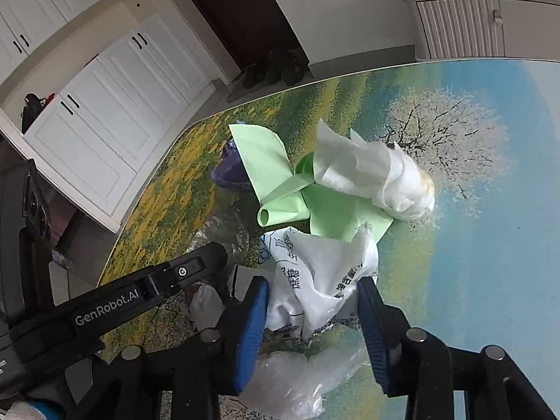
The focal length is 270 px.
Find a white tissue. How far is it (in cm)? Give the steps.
Location: (354, 166)
Edges: (316, 145), (434, 197)
Apparent size = √((434 − 316)² + (197 − 145)²) = 129 px
Physical size ≈ 6.1 cm
Distance = focal length × physical size / apparent size = 270 × 6.1 / 129 = 12.8 cm
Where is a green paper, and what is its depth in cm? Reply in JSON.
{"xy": [261, 148], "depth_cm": 14.4}
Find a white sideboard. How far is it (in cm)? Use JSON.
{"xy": [476, 17], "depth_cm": 58.4}
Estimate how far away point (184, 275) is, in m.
0.147
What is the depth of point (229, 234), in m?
0.172
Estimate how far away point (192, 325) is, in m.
0.175
